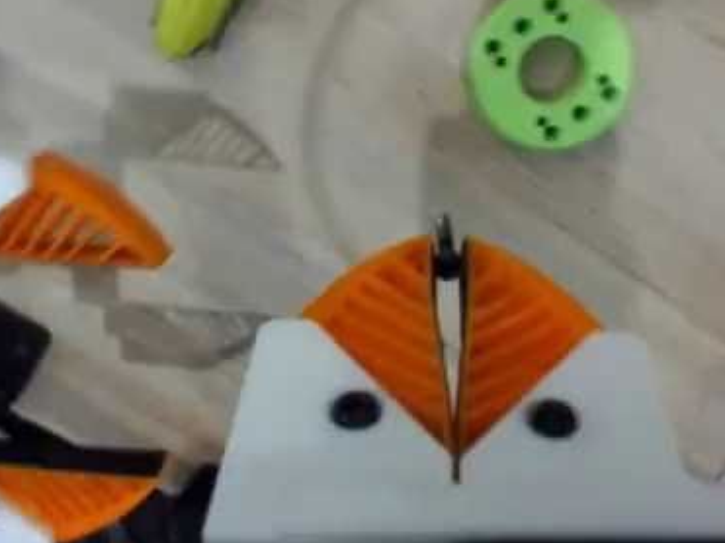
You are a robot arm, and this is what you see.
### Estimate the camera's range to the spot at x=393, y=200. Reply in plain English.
It's 434 mm away.

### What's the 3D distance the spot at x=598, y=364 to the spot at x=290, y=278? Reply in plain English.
~324 mm

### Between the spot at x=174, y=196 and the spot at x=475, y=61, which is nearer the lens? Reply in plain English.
Looks like the spot at x=475, y=61.

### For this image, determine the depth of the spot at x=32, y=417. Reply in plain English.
Estimated at 517 mm.

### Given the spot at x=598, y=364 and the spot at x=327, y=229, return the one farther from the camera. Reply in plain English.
The spot at x=327, y=229, it's more distant.

